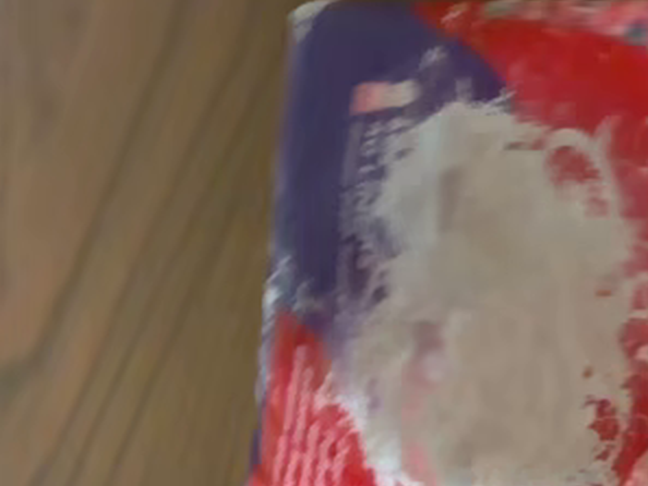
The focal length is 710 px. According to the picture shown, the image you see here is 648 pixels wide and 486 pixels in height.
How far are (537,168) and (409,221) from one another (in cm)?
2.7

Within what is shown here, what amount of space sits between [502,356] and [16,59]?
0.857 feet

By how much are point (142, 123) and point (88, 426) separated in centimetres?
11.6

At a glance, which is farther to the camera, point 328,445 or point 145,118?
point 145,118

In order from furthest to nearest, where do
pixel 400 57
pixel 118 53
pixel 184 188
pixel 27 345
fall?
pixel 27 345 → pixel 118 53 → pixel 184 188 → pixel 400 57

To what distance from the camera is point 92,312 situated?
0.287 meters

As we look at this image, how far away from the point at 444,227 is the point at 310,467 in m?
0.058

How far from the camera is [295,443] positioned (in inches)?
5.90

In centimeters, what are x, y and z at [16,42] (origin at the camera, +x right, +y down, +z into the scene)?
(-11.9, -7.9, 31.6)

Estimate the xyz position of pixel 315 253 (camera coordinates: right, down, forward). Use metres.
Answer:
(-0.001, 0.002, 0.149)

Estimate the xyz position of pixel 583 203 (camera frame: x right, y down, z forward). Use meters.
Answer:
(0.046, -0.007, 0.120)

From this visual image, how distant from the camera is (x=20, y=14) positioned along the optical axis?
1.033 feet

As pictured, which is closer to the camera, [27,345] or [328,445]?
[328,445]

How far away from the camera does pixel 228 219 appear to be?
24.8 centimetres

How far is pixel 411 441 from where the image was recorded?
13.4cm

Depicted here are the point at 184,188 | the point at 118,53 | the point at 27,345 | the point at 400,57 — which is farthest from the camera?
the point at 27,345

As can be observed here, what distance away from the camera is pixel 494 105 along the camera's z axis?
127mm

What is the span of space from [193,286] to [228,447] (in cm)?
5.7

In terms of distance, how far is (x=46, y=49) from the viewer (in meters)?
0.305

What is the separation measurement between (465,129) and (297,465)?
78mm

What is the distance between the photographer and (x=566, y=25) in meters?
0.125

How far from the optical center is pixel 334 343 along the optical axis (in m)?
0.144

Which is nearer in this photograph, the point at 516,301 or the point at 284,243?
the point at 516,301
